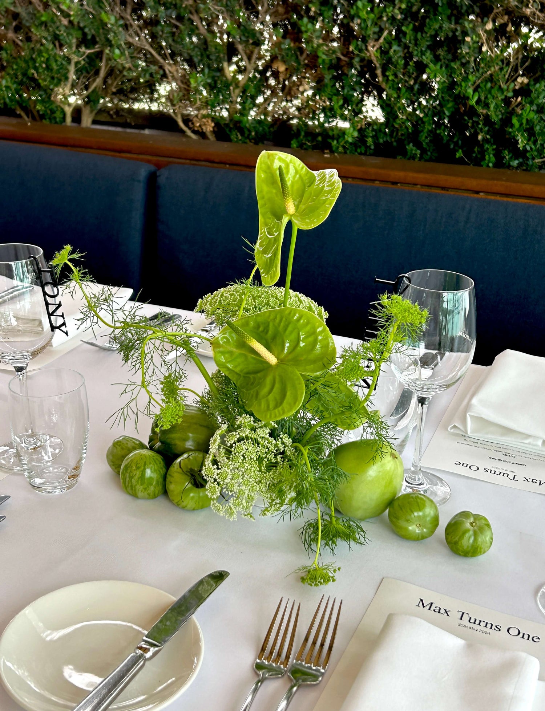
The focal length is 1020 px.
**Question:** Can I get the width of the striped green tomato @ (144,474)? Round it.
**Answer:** 4 cm

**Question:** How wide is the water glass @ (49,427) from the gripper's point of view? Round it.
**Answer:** 7 cm

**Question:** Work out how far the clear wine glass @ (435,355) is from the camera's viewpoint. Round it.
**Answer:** 90 cm

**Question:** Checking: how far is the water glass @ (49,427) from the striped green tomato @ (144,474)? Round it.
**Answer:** 9 cm

